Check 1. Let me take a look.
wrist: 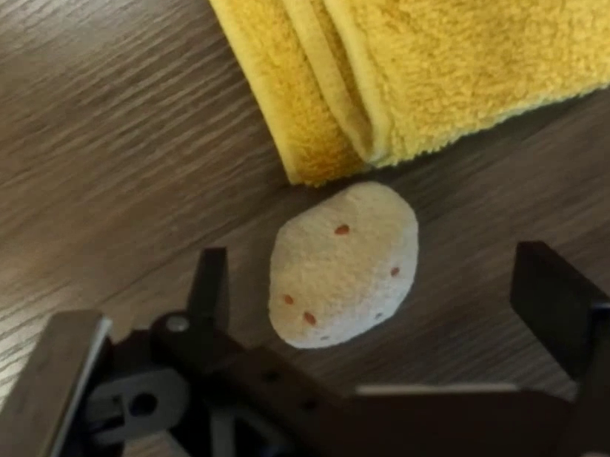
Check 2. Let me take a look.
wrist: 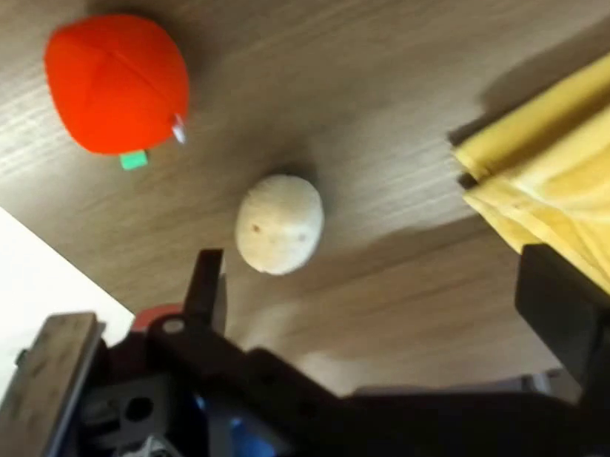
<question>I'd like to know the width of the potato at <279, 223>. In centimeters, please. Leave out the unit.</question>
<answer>4.2</answer>
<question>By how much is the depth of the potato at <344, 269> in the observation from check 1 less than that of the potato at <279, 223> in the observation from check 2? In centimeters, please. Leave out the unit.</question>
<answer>9.5</answer>
